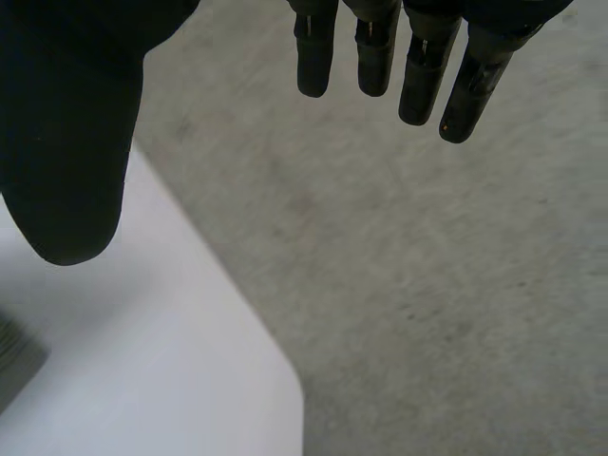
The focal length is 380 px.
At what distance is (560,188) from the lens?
0.548 metres

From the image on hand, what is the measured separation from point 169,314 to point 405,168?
1.226ft

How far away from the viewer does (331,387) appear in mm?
634

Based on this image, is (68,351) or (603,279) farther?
(603,279)

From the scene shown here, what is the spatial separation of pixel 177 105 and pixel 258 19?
0.538ft

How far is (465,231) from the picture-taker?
0.568m

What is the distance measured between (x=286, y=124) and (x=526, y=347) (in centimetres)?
52.8

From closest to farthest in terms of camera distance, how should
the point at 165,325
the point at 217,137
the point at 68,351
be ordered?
the point at 68,351, the point at 165,325, the point at 217,137

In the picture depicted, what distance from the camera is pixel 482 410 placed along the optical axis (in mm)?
640

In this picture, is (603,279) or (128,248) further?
(603,279)

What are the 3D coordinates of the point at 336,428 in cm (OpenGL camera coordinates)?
(6.3, -35.8, -65.2)

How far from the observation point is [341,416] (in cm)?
64.6

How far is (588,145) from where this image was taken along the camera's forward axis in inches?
20.94

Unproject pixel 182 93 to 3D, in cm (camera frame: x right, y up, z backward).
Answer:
(-16.7, 18.6, -52.8)

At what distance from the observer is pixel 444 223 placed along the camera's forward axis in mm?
566

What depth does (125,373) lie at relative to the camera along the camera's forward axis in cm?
31.8

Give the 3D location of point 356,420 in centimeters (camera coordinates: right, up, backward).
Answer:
(9.7, -34.0, -64.7)

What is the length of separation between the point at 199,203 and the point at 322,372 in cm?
34.5

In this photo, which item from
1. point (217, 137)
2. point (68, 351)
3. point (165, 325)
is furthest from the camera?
point (217, 137)

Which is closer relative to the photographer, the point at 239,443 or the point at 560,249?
the point at 239,443

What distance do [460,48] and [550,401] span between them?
0.596 metres

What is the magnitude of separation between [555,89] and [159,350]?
60.1 centimetres

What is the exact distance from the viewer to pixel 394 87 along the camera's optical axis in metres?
0.520
